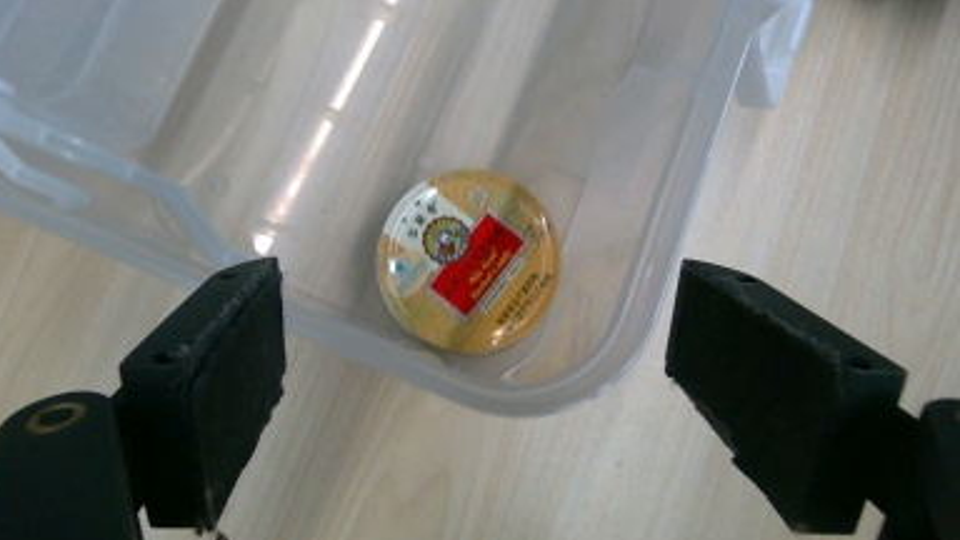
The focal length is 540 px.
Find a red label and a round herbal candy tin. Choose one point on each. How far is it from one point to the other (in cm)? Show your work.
Red label: pixel (463, 278), depth ≈ 20.5 cm
Round herbal candy tin: pixel (468, 241), depth ≈ 20.7 cm
Offset across the image ≈ 1.4 cm
Depth offset = 20.7 - 20.5 = 0.2 cm
Total distance = sqrt(offset across the image^2 + depth offset^2) = sqrt(1.4^2 + 0.2^2) = 1.4 cm
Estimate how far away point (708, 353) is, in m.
0.090
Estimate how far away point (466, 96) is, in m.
0.242
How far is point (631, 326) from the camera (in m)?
0.137
